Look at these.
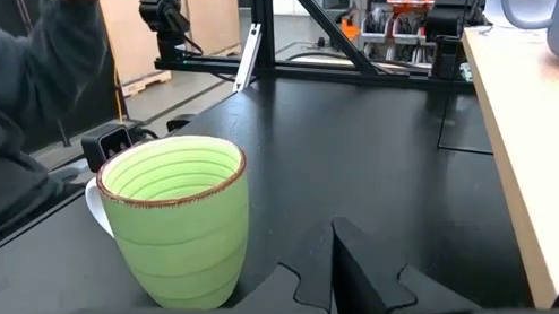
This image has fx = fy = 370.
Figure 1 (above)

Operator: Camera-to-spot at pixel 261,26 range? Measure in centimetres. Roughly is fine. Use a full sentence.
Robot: From the lens, the spot at pixel 261,26 is about 76 centimeters away.
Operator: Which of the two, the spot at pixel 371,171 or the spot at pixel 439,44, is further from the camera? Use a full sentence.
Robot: Measured from the camera, the farther of the spot at pixel 371,171 and the spot at pixel 439,44 is the spot at pixel 439,44.
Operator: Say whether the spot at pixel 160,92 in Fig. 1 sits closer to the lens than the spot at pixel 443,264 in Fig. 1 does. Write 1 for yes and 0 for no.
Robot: 0
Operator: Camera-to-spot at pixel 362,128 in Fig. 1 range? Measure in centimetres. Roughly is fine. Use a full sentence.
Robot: The estimated depth of the spot at pixel 362,128 in Fig. 1 from the camera is 57 centimeters.
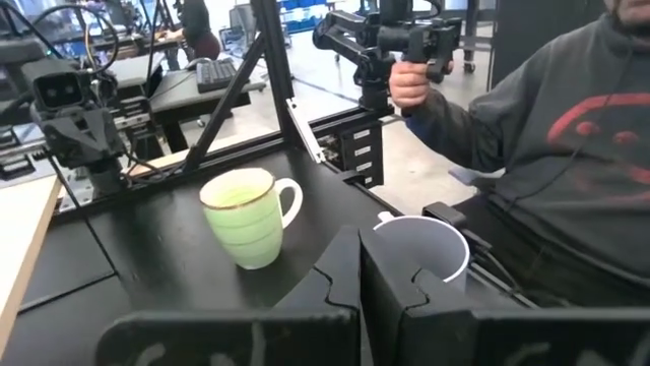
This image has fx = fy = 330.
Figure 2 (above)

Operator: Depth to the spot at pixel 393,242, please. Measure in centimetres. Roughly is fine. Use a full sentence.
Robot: From the viewpoint of this photo, the spot at pixel 393,242 is 31 centimeters away.
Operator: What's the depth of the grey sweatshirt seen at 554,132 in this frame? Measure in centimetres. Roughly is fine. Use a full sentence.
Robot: From the viewpoint of this photo, the grey sweatshirt seen at 554,132 is 69 centimeters away.
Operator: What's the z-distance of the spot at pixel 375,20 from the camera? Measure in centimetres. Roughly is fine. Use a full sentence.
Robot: Measured from the camera, the spot at pixel 375,20 is 72 centimeters away.
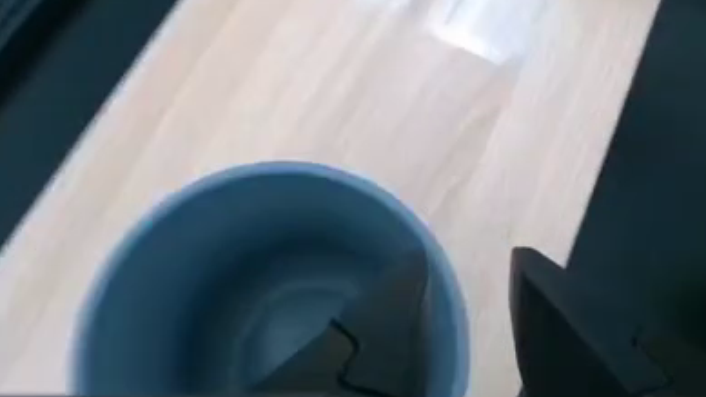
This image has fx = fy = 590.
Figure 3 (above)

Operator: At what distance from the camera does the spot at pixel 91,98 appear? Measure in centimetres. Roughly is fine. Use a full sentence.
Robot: In camera coordinates, the spot at pixel 91,98 has a depth of 41 centimeters.
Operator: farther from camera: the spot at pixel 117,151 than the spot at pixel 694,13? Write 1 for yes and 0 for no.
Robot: 0
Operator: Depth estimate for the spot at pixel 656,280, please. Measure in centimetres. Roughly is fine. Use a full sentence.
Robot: The spot at pixel 656,280 lies at roughly 36 centimeters from the camera.
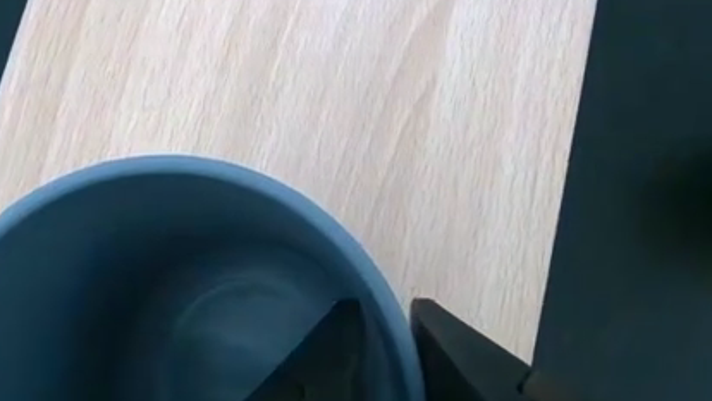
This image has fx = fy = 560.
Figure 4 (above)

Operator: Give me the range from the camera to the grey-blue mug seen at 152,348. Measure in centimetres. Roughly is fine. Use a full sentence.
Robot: Along the camera's viewing axis, the grey-blue mug seen at 152,348 is 14 centimeters out.
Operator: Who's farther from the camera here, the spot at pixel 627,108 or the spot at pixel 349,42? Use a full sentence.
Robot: Of the spot at pixel 627,108 and the spot at pixel 349,42, the more distant from the viewpoint is the spot at pixel 627,108.
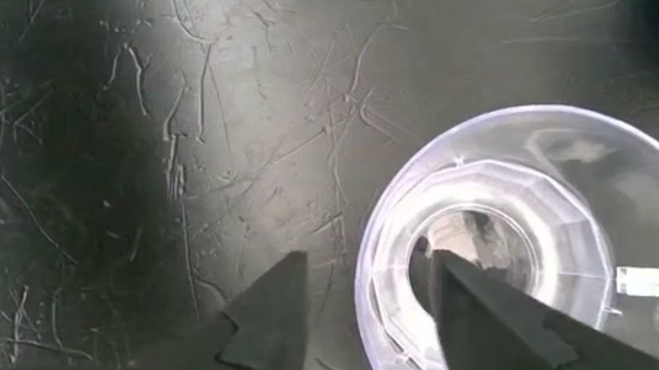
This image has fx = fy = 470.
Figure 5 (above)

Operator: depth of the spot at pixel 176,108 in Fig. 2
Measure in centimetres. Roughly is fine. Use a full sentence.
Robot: The spot at pixel 176,108 in Fig. 2 has a depth from the camera of 97 centimeters.
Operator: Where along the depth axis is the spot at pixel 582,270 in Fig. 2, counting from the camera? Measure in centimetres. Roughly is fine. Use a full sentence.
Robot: In camera coordinates, the spot at pixel 582,270 in Fig. 2 has a depth of 58 centimeters.
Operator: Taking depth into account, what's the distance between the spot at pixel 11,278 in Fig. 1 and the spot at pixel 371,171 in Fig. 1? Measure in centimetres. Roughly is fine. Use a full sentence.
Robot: The Euclidean distance from the spot at pixel 11,278 in Fig. 1 to the spot at pixel 371,171 in Fig. 1 measures 38 centimeters.
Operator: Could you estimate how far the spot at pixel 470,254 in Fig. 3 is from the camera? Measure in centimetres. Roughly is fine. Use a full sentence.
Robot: Measured from the camera, the spot at pixel 470,254 in Fig. 3 is 23 centimeters away.
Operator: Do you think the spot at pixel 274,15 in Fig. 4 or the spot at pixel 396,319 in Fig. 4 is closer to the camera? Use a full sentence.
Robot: Looking at the spot at pixel 274,15 in Fig. 4 and the spot at pixel 396,319 in Fig. 4, what sits nearer the lens is the spot at pixel 396,319 in Fig. 4.
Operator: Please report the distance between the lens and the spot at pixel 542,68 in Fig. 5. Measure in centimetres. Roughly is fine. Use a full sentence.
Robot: Along the camera's viewing axis, the spot at pixel 542,68 in Fig. 5 is 18 centimeters out.
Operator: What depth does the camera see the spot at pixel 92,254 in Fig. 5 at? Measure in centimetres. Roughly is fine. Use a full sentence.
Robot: The spot at pixel 92,254 in Fig. 5 appears at a camera distance of 18 centimeters.
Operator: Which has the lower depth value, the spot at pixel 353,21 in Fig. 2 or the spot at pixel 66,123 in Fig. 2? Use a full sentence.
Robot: Of the spot at pixel 353,21 in Fig. 2 and the spot at pixel 66,123 in Fig. 2, the lower depth value goes to the spot at pixel 66,123 in Fig. 2.
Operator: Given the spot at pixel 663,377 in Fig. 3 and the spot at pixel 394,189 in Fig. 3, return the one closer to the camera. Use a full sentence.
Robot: Of the spot at pixel 663,377 in Fig. 3 and the spot at pixel 394,189 in Fig. 3, the lower depth value goes to the spot at pixel 663,377 in Fig. 3.
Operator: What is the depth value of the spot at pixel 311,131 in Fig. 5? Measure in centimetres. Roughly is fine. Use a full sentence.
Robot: The spot at pixel 311,131 in Fig. 5 has a depth from the camera of 18 centimeters.
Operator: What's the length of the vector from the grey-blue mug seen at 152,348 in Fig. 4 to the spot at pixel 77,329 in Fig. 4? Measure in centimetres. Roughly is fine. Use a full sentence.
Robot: Measured point to point, the grey-blue mug seen at 152,348 in Fig. 4 and the spot at pixel 77,329 in Fig. 4 are 3 centimeters apart.
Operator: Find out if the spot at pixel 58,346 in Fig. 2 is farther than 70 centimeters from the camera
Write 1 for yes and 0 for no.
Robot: 0
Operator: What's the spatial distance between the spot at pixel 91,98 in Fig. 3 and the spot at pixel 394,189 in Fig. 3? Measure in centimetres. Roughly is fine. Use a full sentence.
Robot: The vector from the spot at pixel 91,98 in Fig. 3 to the spot at pixel 394,189 in Fig. 3 has a length of 26 centimeters.
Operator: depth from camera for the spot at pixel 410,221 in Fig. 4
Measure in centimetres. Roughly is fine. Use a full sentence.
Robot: The spot at pixel 410,221 in Fig. 4 has a depth from the camera of 18 centimeters.
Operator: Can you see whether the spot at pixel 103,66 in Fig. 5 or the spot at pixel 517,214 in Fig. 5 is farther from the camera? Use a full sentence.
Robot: Between the spot at pixel 103,66 in Fig. 5 and the spot at pixel 517,214 in Fig. 5, the greater distance from the camera belongs to the spot at pixel 103,66 in Fig. 5.
